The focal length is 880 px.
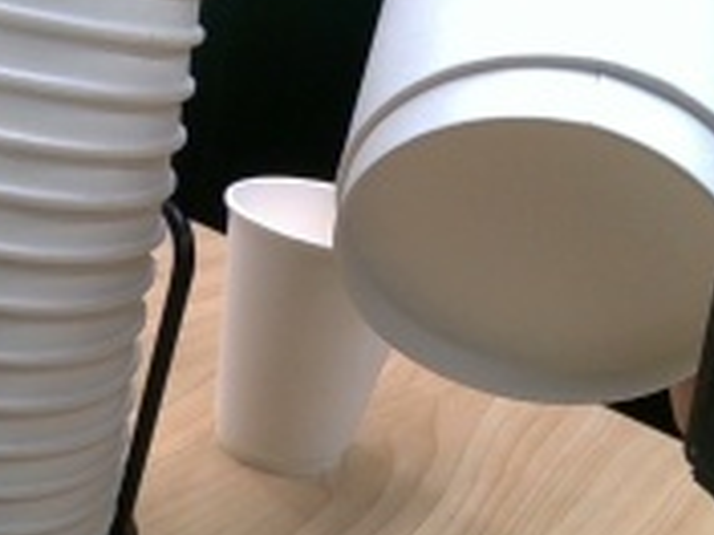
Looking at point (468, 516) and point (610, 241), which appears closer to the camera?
point (610, 241)

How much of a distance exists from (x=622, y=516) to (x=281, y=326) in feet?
0.602

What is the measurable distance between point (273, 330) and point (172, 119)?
0.139 m

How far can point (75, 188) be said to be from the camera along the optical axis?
0.672ft

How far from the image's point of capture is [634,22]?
140 mm

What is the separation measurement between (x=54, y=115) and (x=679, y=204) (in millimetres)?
133

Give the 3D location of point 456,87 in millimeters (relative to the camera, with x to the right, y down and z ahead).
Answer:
(14, -27, 139)

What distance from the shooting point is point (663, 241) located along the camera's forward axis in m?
0.141

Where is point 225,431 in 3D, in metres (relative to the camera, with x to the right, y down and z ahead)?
(-0.058, 0.072, 0.379)

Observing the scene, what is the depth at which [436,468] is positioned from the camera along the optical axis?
410mm

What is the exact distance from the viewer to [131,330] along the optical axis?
243 mm

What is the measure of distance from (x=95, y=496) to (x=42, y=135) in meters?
0.114

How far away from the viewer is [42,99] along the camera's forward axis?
0.194 m

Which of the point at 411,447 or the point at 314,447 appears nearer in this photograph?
the point at 314,447

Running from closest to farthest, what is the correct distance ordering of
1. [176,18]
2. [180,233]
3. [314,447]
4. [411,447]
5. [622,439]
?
[176,18] → [180,233] → [314,447] → [411,447] → [622,439]

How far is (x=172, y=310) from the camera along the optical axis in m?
0.261

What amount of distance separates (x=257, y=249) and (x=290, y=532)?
0.361 feet

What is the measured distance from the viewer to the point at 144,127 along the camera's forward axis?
0.699 ft

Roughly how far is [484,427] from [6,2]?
342mm

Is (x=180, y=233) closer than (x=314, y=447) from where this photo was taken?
Yes

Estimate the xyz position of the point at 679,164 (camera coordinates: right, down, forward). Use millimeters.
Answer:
(44, -14, 132)

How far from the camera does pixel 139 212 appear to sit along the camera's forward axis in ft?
0.735

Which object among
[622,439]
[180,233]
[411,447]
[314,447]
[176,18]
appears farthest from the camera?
[622,439]
